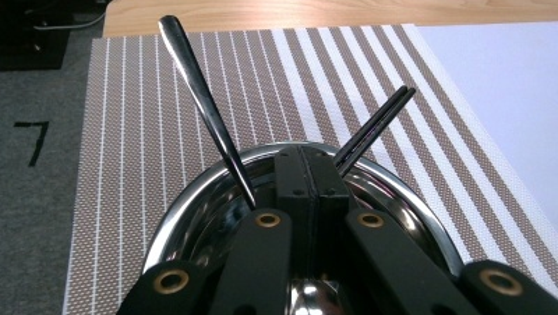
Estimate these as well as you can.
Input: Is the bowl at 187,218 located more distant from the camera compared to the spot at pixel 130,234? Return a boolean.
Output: false
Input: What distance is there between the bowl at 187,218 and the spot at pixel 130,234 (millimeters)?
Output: 79 millimeters
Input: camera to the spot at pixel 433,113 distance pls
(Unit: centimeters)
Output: 25.1 centimeters
